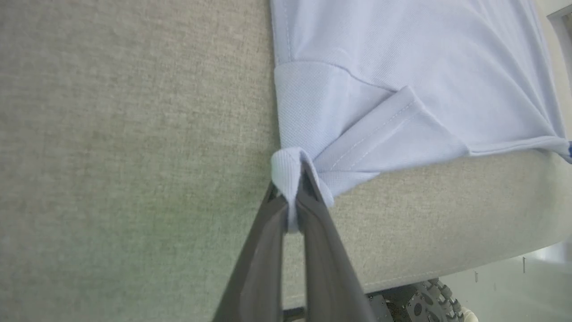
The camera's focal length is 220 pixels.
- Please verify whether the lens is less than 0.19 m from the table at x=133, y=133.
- Yes.
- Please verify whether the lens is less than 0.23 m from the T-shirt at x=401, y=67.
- Yes.
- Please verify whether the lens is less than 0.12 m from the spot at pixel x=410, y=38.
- No.
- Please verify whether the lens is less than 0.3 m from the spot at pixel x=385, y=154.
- Yes.
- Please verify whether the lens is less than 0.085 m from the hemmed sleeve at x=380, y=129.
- No.
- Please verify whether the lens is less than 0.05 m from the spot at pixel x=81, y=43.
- No.
